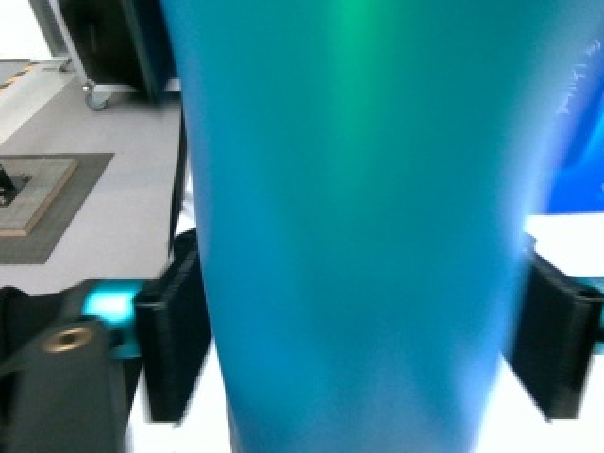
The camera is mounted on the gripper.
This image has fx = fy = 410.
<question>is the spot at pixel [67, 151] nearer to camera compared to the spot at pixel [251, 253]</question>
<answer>no</answer>
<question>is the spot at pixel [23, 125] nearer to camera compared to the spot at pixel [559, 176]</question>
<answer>no</answer>
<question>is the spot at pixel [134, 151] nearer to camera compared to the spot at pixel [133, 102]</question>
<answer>yes</answer>
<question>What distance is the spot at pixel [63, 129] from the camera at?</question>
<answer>around 1.84 meters</answer>
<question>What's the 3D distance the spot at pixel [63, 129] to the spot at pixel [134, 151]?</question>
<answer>around 0.45 meters</answer>
